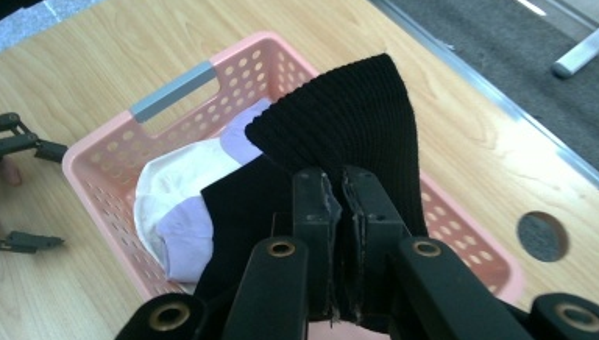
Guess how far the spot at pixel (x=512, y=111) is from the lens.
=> 107.3 cm
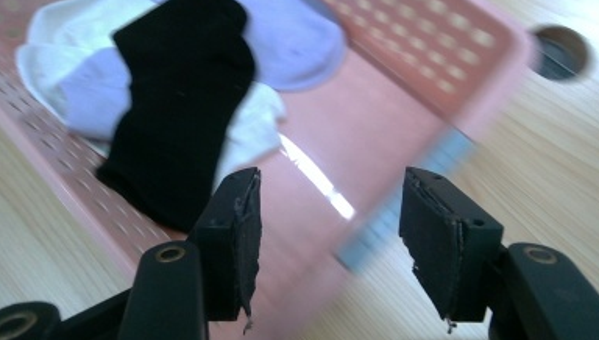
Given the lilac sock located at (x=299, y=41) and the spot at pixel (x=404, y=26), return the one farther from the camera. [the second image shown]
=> The lilac sock located at (x=299, y=41)
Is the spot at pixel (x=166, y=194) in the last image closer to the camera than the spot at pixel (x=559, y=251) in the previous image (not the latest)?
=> Yep
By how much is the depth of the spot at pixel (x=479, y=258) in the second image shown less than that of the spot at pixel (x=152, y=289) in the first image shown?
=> 16.3 cm
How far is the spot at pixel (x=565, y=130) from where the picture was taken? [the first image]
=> 104.6 cm
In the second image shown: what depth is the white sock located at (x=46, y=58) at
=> 24.1 cm
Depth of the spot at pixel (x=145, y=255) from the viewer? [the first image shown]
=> 26.9 cm
